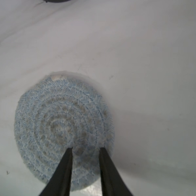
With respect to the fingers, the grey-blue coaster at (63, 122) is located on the left.
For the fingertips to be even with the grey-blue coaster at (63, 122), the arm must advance 0.9 in.
